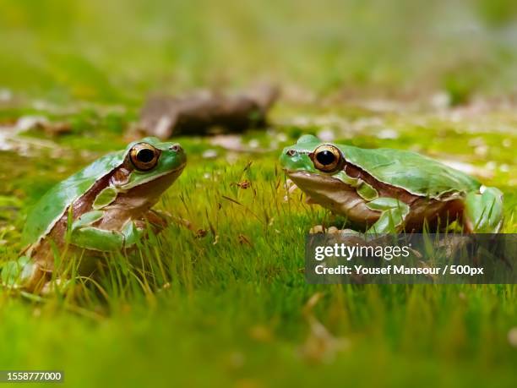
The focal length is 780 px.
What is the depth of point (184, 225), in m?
0.142
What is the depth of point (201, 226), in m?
0.141
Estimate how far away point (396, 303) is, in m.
0.113
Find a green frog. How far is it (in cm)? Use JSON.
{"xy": [389, 188], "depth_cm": 14.0}
